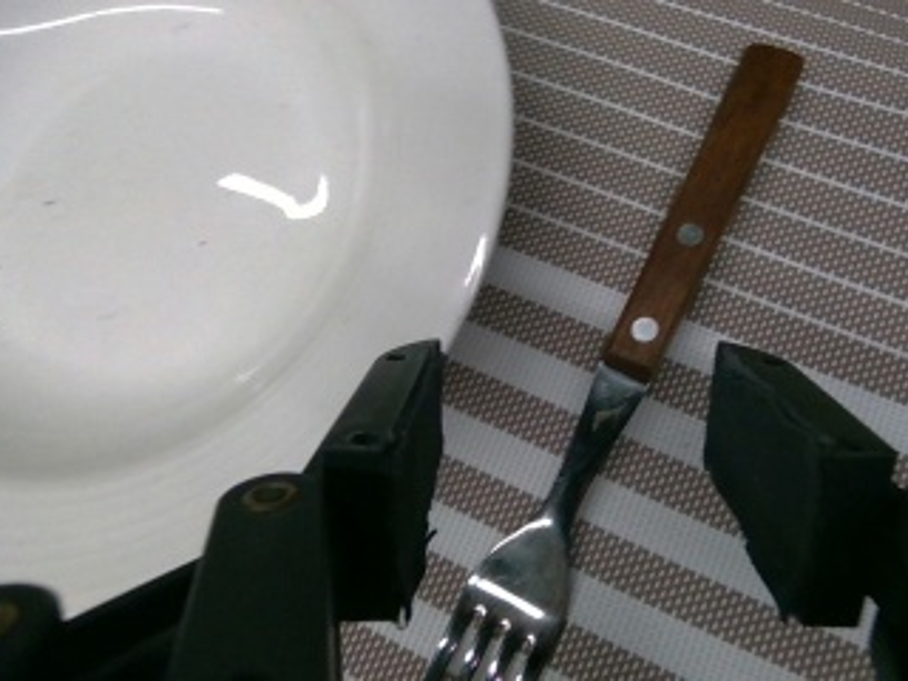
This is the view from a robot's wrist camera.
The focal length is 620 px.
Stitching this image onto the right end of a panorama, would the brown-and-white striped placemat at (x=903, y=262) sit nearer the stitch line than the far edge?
No.
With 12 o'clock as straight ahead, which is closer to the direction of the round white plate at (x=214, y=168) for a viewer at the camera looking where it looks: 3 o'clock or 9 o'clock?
9 o'clock.
